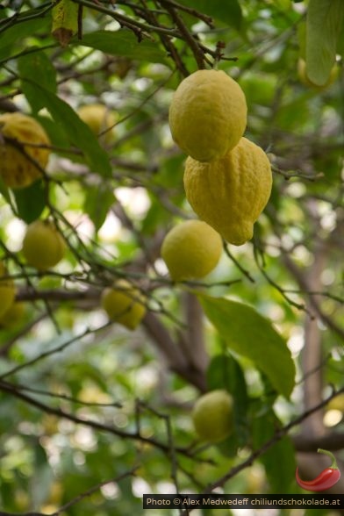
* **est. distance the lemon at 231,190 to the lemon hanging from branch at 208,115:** 3 inches
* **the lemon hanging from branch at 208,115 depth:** 30 inches
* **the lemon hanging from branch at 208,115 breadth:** 3 inches
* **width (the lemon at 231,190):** 3 inches
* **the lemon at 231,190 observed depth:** 32 inches
